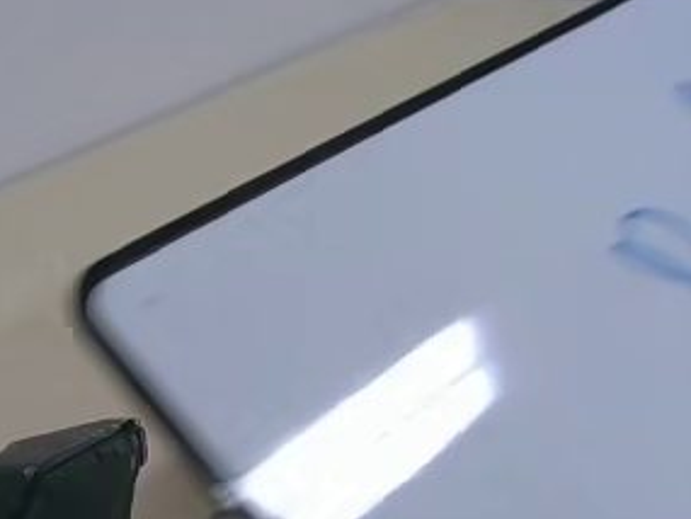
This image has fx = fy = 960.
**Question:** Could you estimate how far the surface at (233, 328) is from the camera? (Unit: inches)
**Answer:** about 8.6 inches

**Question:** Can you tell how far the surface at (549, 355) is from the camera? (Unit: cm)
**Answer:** about 24.3 centimetres

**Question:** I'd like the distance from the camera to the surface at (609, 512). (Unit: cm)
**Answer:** about 22.2 centimetres

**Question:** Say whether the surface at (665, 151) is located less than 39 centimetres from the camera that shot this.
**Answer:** yes

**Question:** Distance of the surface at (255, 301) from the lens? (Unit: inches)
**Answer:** about 8.8 inches

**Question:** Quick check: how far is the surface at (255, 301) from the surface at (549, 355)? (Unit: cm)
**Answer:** about 7.7 centimetres

